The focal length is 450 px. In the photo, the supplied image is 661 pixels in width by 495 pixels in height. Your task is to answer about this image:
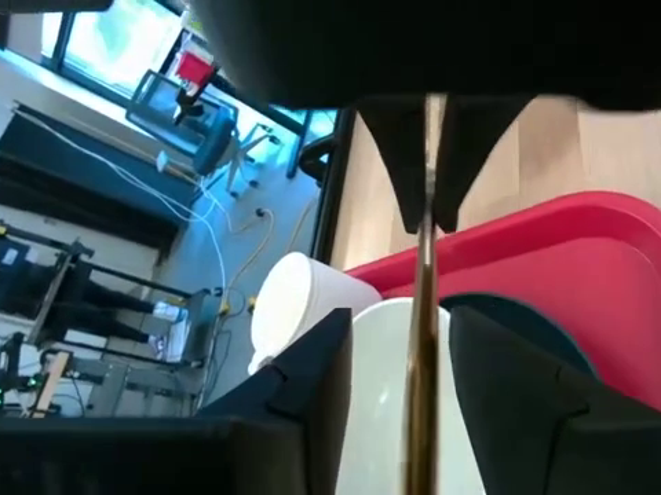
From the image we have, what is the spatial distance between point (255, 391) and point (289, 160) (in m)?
3.289

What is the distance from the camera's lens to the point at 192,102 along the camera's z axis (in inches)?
100.32

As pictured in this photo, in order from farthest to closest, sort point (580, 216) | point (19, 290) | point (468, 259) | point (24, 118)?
point (24, 118), point (19, 290), point (468, 259), point (580, 216)

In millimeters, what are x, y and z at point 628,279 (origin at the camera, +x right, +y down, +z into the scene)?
(164, 18, 233)

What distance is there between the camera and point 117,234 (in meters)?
4.514

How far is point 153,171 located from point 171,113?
3.349 ft

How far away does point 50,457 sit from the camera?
0.125ft

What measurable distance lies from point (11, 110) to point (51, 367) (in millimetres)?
2527

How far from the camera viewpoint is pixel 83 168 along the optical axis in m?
4.231

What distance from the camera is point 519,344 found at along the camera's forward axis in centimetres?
7.9

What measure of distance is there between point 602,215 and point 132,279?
11.515ft

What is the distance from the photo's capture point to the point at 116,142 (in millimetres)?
4401

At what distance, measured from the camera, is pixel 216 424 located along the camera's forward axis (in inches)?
1.45

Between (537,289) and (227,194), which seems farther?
(227,194)

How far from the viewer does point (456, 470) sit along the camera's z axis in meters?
0.249

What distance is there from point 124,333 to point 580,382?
11.929 ft

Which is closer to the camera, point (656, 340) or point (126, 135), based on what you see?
point (656, 340)

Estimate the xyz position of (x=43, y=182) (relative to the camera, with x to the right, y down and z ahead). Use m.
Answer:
(-2.552, -0.583, 4.127)

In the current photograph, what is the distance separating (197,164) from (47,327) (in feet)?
5.056

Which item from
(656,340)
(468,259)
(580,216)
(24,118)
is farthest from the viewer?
(24,118)

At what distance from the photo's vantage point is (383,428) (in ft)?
0.955

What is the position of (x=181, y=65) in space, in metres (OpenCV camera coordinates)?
(-0.781, -0.960, 2.398)

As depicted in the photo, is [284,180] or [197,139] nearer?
[284,180]
